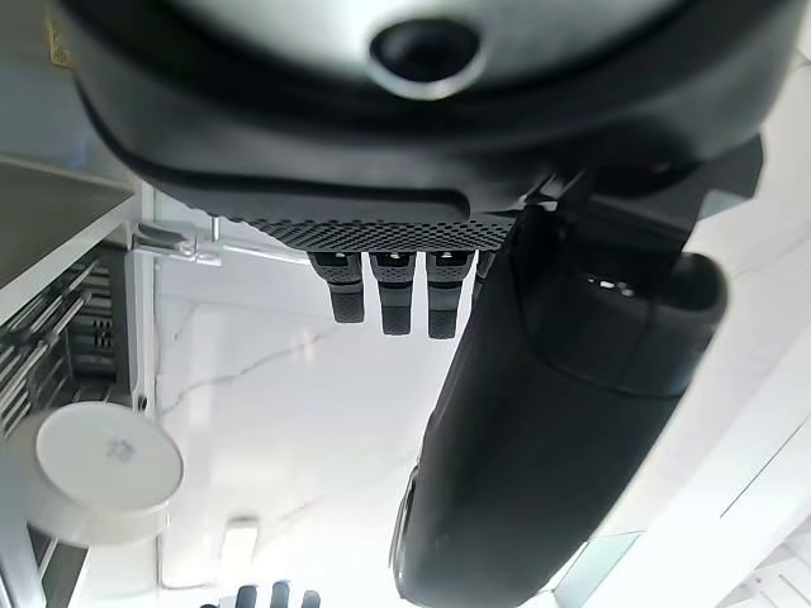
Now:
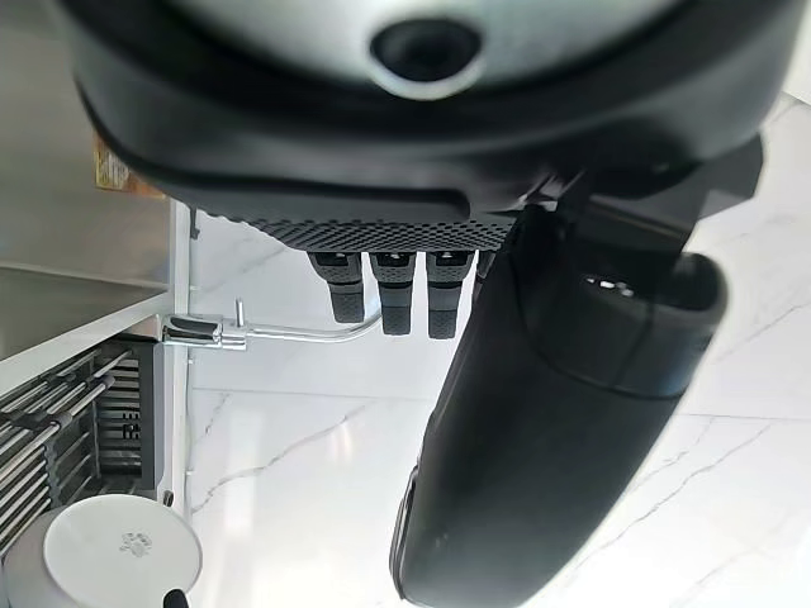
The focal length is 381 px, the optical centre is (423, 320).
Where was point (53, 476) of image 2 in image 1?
[31, 382]
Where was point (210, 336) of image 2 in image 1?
[181, 247]
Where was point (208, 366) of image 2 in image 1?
[174, 271]
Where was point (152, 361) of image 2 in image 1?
[124, 272]
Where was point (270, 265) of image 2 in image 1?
hidden
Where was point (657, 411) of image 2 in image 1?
on the gripper
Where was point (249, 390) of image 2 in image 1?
[219, 304]
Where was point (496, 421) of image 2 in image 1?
on the gripper
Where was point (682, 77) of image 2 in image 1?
on the gripper
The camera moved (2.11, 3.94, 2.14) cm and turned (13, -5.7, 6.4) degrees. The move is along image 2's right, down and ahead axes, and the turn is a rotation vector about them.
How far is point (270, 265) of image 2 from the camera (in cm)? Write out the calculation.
Same point in image 1: hidden, so can't triangulate
Depth by eye ≈ 62.4 cm
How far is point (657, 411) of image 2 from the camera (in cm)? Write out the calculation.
Same point in image 1: it moves with the camera, so can't triangulate
Depth by eye ≈ 5.5 cm
